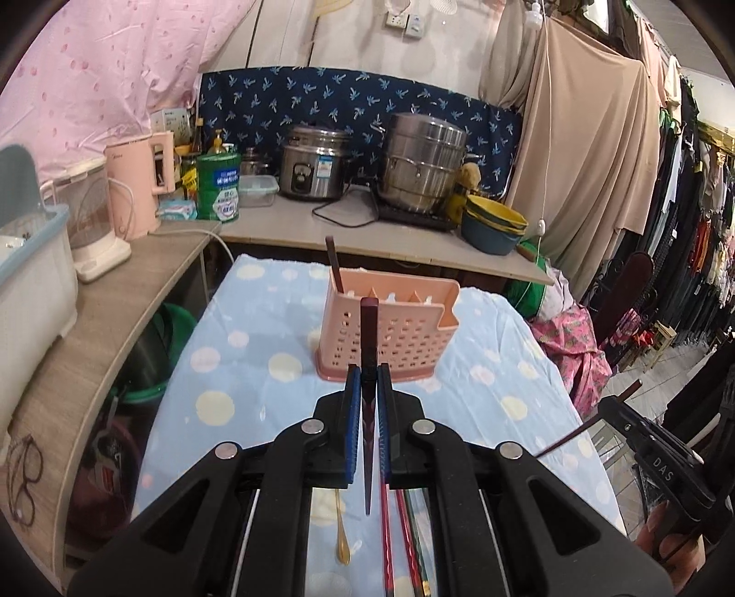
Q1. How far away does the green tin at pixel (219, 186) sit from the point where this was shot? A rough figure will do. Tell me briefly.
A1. About 61 cm from the camera.

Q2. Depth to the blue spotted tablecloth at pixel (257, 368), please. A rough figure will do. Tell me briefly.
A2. Roughly 37 cm from the viewpoint.

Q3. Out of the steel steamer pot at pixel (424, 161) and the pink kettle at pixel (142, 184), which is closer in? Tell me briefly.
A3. The pink kettle, it seems.

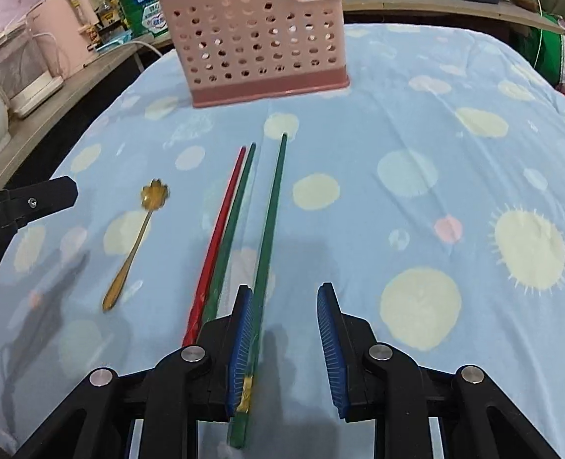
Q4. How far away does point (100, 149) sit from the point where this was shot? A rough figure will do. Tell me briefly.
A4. About 33 cm from the camera.

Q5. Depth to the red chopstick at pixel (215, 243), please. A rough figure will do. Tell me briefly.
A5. Roughly 20 cm from the viewpoint.

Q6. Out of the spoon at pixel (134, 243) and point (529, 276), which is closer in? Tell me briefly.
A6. Point (529, 276), it seems.

